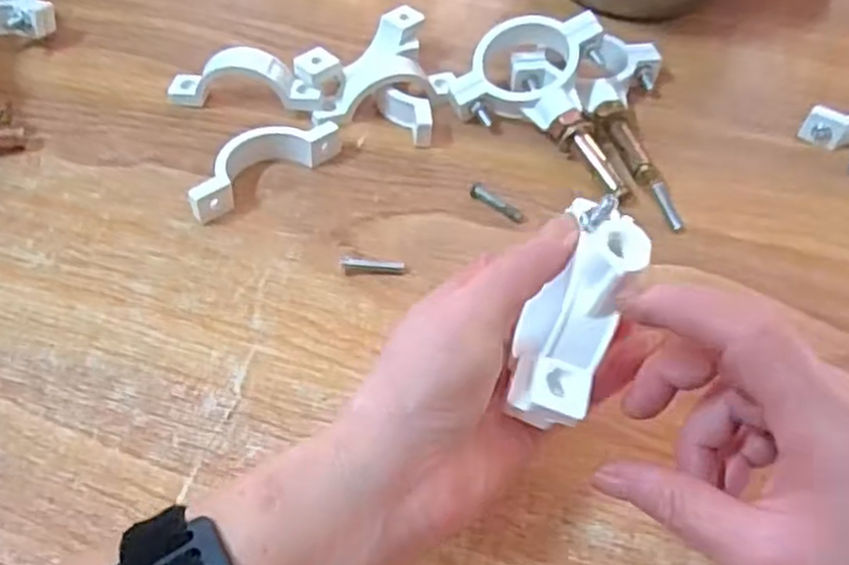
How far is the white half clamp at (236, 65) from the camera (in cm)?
42.6
